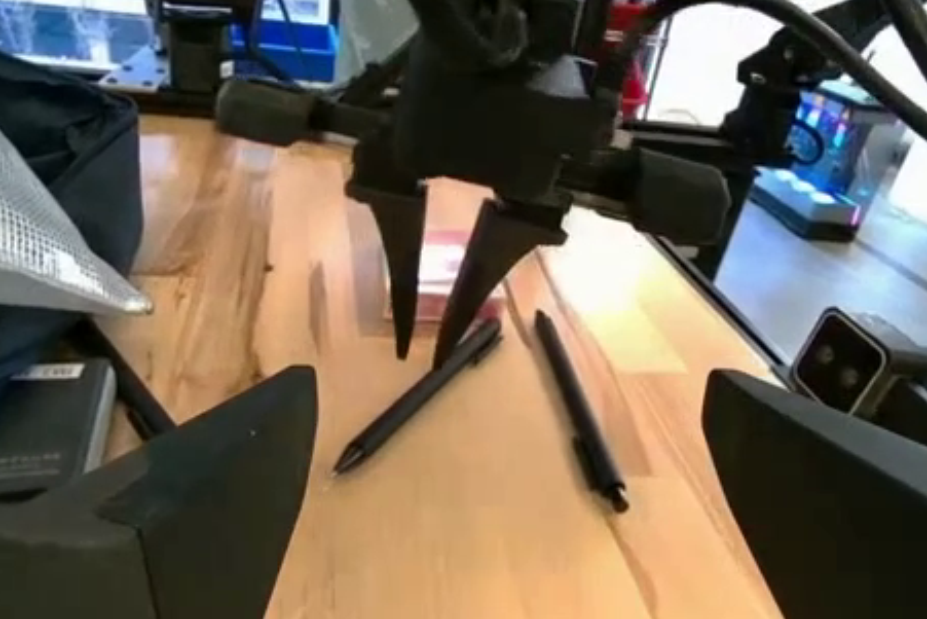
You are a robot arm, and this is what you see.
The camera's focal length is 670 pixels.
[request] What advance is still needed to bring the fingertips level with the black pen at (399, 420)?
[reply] 15.6 cm
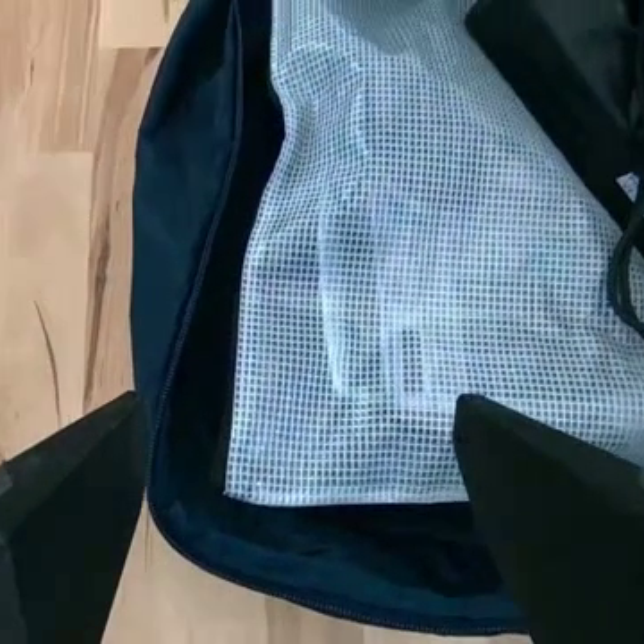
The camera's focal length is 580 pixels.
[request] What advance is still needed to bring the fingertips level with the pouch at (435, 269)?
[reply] 13.7 cm
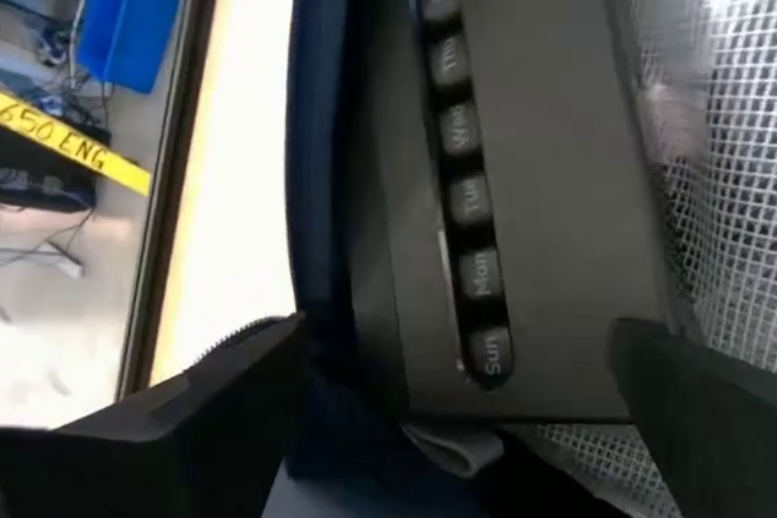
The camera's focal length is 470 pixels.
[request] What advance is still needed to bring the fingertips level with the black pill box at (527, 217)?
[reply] 2.3 cm
